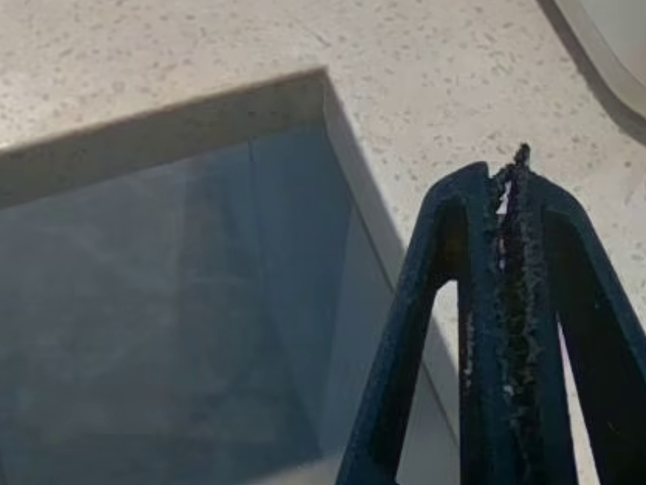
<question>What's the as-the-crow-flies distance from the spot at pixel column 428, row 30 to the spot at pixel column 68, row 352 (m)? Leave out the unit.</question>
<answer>0.9</answer>
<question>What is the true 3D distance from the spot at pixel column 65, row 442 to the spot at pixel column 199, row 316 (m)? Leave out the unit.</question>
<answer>0.2</answer>
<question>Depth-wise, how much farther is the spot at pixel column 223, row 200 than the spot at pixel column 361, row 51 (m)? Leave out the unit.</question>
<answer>0.9</answer>
